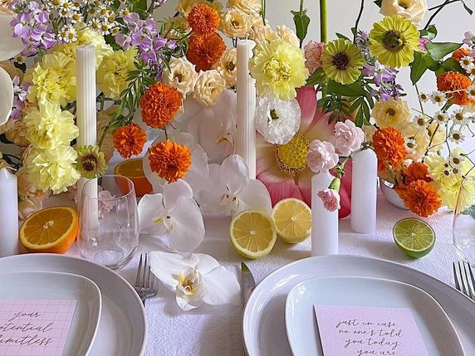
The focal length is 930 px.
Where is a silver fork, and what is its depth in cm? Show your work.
Pixel: (145, 280)
Endpoints: (143, 253), (144, 305)
Size in pixels = √((144 - 143)² + (305 - 253)²) = 52 px
Physical size ≈ 6.2 cm
Distance = focal length × physical size / size in pixels = 930 × 6.2 / 52 = 110.9 cm
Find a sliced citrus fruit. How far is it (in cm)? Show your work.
Pixel: (50, 230)
Endpoints: (20, 241), (76, 220)
Size in pixels = √((76 - 20)² + (241 - 220)²) = 60 px
Physical size ≈ 7.6 cm
Distance = focal length × physical size / size in pixels = 930 × 7.6 / 60 = 117.8 cm
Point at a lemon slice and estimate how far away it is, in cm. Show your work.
Pixel: (252, 234)
Endpoints: (241, 212), (263, 256)
Size in pixels = √((263 - 241)² + (256 - 212)²) = 49 px
Physical size ≈ 6.1 cm
Distance = focal length × physical size / size in pixels = 930 × 6.1 / 49 = 115.8 cm
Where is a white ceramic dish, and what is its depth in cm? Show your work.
Pixel: (366, 296)
Endpoints: (285, 304), (449, 319)
Size in pixels = √((449 - 285)² + (319 - 304)²) = 165 px
Physical size ≈ 18.5 cm
Distance = focal length × physical size / size in pixels = 930 × 18.5 / 165 = 104.3 cm
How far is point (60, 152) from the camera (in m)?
1.152
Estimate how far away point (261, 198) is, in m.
1.204
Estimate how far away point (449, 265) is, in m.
1.139
